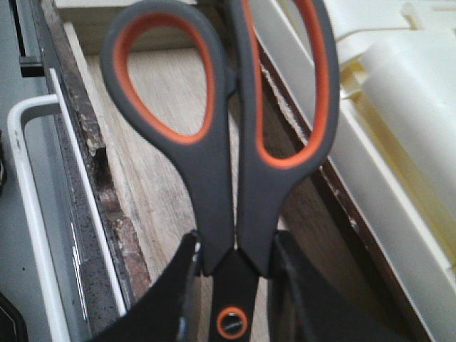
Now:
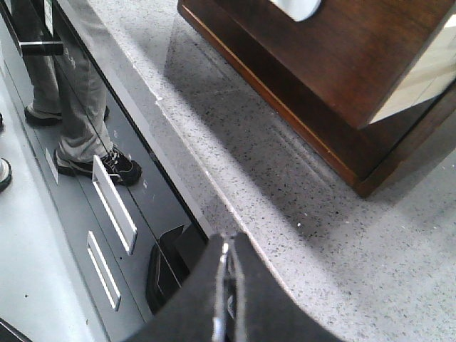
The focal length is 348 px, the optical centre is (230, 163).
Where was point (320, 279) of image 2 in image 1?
out of view
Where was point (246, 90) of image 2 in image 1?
hidden
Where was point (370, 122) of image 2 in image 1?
out of view
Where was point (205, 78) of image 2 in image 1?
hidden
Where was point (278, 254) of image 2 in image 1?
out of view
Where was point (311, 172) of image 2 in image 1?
out of view
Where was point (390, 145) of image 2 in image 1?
out of view
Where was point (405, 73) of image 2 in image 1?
out of view
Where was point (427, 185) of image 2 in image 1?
out of view
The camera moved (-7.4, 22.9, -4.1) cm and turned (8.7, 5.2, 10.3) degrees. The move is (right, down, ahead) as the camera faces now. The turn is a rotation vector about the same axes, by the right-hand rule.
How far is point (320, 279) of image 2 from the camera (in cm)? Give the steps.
Same point in image 1: out of view, so can't triangulate
Depth by eye ≈ 25.5 cm
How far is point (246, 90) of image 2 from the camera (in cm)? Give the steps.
Same point in image 1: hidden, so can't triangulate
Depth by eye ≈ 39.7 cm
